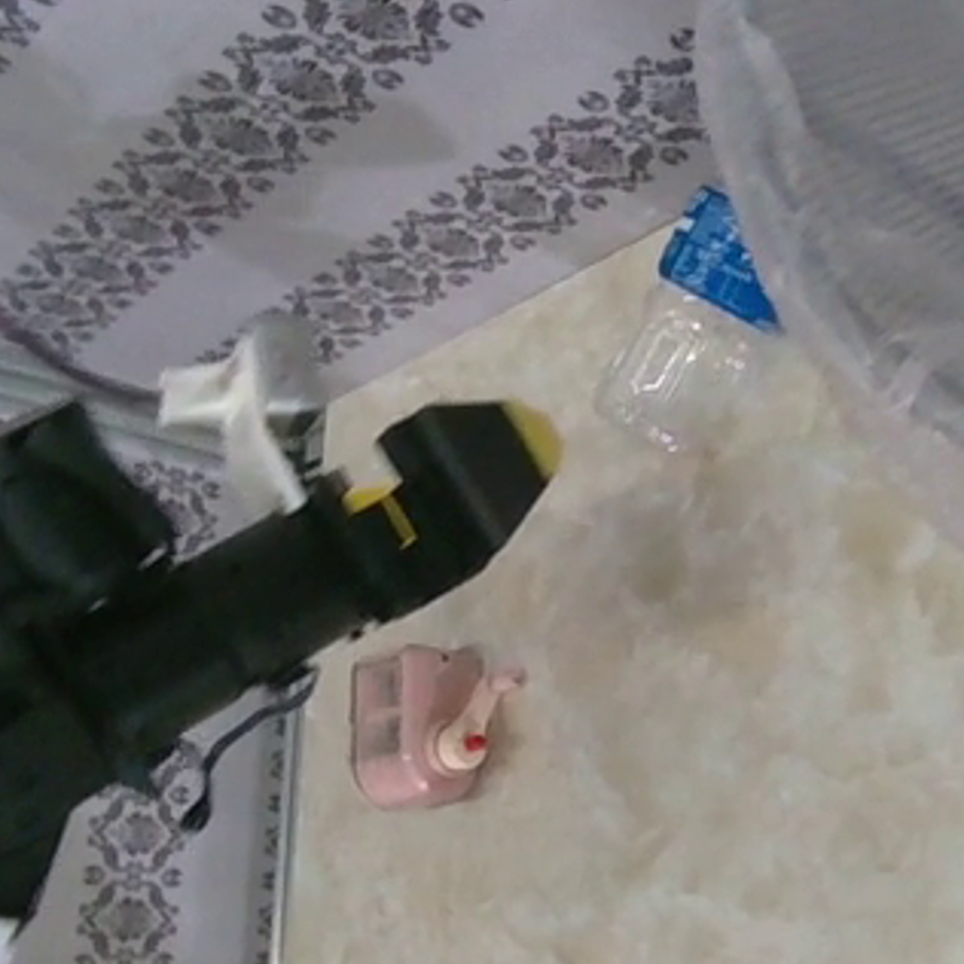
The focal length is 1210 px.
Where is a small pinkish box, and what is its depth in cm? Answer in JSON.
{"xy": [413, 727], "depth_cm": 66.7}
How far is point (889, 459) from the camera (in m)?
0.19
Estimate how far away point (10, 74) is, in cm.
55.5
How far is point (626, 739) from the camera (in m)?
0.62
